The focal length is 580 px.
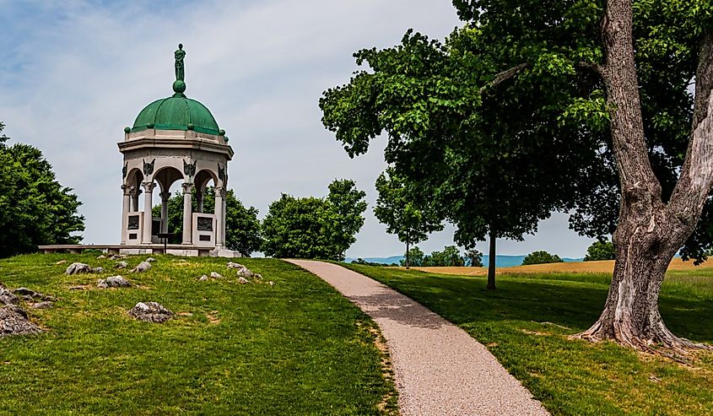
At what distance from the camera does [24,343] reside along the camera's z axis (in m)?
11.6

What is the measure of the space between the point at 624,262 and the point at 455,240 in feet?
38.8

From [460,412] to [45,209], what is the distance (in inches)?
1604

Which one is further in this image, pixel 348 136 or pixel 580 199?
pixel 580 199

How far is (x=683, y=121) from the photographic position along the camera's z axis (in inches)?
749

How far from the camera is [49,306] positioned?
48.7 feet

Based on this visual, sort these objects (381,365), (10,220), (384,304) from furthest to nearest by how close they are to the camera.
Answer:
(10,220) > (384,304) > (381,365)

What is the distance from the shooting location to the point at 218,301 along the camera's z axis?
17781 mm

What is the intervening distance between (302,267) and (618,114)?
61.9 feet

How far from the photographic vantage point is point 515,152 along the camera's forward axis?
880 inches

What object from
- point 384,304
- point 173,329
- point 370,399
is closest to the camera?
point 370,399

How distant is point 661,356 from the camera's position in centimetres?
1365

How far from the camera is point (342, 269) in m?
32.0

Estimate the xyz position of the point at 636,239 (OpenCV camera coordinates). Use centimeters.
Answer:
(721, 80, 1492)

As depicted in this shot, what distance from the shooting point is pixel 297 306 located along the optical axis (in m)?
18.0

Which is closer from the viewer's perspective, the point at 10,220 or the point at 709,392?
the point at 709,392

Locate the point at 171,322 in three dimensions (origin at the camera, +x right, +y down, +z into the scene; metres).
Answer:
(-4.61, 2.86, 14.47)

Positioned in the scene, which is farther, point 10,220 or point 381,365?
point 10,220

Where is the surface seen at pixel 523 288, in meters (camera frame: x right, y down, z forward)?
(8.78, 4.21, 30.47)

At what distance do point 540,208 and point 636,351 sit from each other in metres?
11.3

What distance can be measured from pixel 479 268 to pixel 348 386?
167 ft

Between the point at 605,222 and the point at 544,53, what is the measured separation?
11.9 metres

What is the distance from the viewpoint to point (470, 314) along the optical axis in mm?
18062
